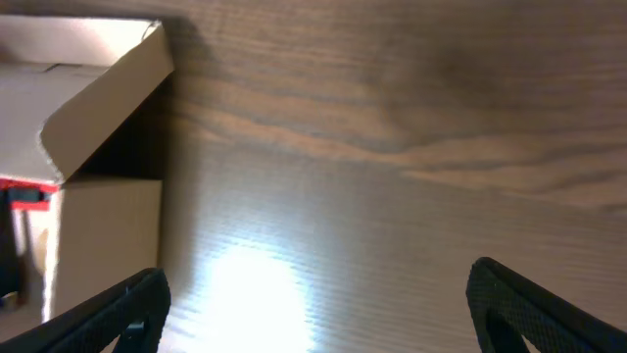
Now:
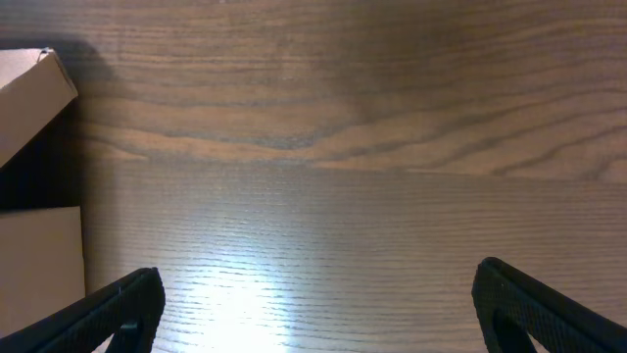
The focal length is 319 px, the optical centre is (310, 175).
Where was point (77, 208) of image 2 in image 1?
[160, 182]
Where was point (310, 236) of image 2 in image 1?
[388, 245]
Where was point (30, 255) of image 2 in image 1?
[120, 224]
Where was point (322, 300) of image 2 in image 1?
[392, 311]
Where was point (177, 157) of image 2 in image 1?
[264, 145]
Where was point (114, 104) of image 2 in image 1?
[207, 84]
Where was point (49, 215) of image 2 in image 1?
[137, 186]
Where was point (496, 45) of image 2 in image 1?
out of view
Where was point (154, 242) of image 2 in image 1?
[229, 227]
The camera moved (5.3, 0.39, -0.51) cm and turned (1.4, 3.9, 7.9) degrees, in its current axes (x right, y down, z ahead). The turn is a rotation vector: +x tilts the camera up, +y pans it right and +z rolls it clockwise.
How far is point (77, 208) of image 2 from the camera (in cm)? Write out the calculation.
In image 1: (160, 182)
Lens distortion: small
With the camera's turn undone = (160, 182) rotated by (-1.4, -3.9, -7.9) degrees = (135, 213)
Disparity in x = 135 - 77 = 58 px
Pixels from centre = 135 - 310 = -175 px
Depth = (focal length · move right - pixels from centre · move ahead) / disparity = (319 · 5.3 - (-175) · (-0.51)) / 58 = (1690.7 - 89.25) / 58 = 1601.45 / 58 = 27.6 cm
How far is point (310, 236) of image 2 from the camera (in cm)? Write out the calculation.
In image 1: (388, 245)
Lens distortion: small
With the camera's turn undone = (388, 245) rotated by (-1.4, -3.9, -7.9) degrees = (375, 242)
Disparity in x = 375 - 310 = 65 px
Pixels from centre = 375 - 310 = 65 px
Depth = (focal length · move right - pixels from centre · move ahead) / disparity = (319 · 5.3 - 65 · (-0.51)) / 65 = (1690.7 - (-33.15)) / 65 = 1723.85 / 65 = 26.5 cm
